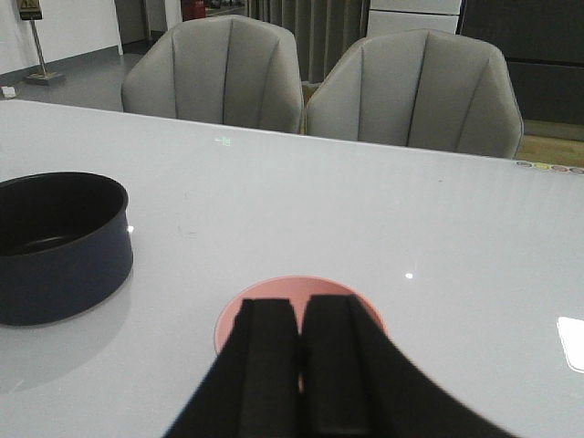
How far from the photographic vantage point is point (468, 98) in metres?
1.018

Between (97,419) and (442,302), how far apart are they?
0.338 meters

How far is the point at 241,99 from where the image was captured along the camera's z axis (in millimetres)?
1196

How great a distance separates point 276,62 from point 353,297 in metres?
1.073

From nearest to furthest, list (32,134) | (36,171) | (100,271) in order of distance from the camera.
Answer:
(100,271) → (36,171) → (32,134)

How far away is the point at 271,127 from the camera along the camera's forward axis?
3.728 feet

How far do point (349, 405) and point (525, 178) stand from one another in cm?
76.9

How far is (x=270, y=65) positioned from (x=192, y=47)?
0.744ft

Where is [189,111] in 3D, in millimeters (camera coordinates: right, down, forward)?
(-273, -264, 1227)

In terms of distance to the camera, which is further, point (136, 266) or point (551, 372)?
point (136, 266)

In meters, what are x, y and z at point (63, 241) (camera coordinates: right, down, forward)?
(-0.271, 0.039, 0.544)

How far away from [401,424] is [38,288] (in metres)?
0.417

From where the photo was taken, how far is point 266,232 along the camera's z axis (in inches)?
22.98

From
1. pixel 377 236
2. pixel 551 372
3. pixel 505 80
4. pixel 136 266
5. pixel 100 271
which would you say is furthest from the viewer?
pixel 505 80

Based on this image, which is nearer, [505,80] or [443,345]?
[443,345]

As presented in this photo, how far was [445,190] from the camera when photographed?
70.0 cm

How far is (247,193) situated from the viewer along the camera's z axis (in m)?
0.677

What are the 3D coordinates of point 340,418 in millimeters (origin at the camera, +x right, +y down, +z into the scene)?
(8, 33, 70)

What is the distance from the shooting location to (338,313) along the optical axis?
0.101 metres

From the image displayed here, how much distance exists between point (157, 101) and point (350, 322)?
118.8 centimetres

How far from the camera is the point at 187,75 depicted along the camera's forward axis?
120.0 centimetres

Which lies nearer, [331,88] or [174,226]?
[174,226]

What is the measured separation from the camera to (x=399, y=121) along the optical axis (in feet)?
3.641
